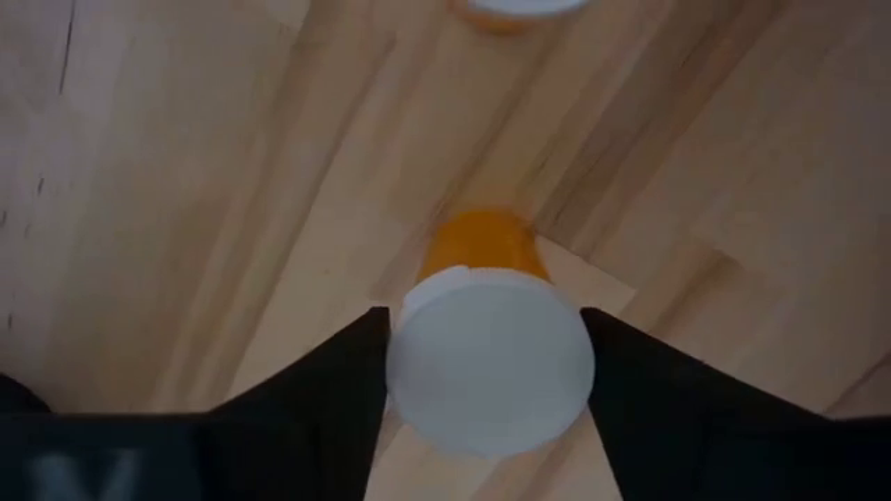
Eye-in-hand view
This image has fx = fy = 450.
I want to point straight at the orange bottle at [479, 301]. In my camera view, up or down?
up
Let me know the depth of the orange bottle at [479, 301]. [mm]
approximately 87 mm
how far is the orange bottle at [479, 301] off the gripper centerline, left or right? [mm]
4 mm to the left
